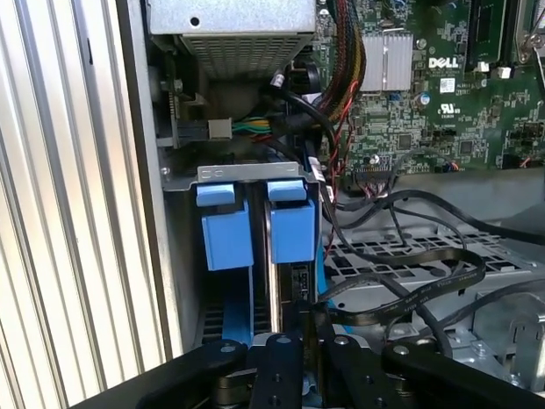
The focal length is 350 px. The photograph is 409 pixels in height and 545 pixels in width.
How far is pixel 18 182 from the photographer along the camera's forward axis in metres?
0.279

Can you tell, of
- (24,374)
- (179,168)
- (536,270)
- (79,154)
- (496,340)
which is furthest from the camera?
(24,374)

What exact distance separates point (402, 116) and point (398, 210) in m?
0.086

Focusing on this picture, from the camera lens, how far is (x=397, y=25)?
10.82 inches

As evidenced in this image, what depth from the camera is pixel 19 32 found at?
0.261 meters

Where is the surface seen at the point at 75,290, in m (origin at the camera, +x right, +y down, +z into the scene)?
(-0.172, 0.075, 0.302)

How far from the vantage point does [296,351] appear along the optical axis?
0.100 meters

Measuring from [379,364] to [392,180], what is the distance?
0.781 ft

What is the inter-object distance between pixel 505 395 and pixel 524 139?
31.2 centimetres

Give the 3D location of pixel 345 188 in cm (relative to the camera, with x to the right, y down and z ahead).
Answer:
(6.5, -1.4, 30.9)

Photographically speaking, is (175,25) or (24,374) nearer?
(175,25)

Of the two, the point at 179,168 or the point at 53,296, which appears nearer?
the point at 179,168

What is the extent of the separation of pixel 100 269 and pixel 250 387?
0.250 meters

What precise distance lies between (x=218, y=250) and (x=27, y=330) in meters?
0.255

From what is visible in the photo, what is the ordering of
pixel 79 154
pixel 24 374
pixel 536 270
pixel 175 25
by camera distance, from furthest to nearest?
pixel 24 374
pixel 79 154
pixel 536 270
pixel 175 25

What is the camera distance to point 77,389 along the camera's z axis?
31.8cm

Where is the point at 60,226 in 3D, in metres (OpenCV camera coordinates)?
(-0.177, 0.019, 0.290)

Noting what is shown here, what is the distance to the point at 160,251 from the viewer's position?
143mm

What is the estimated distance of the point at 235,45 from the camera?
0.149m

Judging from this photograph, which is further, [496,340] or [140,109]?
[496,340]

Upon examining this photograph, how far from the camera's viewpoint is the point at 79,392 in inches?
12.56

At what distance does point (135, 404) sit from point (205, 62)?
0.163 meters

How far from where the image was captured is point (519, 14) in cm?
28.5
